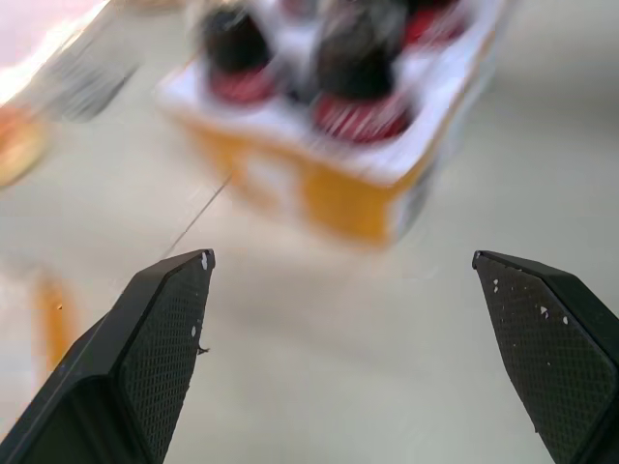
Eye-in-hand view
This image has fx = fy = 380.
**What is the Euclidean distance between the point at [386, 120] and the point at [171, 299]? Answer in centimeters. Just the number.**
15.9

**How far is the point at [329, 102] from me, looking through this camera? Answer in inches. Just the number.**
7.8

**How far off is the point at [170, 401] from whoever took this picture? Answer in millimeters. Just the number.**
72

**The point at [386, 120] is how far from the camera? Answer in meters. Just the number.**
0.200

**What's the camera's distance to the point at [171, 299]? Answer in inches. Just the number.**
3.0

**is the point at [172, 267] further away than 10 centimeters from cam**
no

